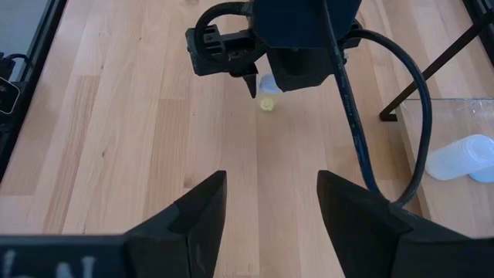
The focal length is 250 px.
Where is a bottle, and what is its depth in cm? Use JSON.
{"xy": [465, 157], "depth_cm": 23.8}
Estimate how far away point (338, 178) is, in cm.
9.5
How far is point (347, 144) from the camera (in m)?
0.348
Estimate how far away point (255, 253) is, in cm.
29.4
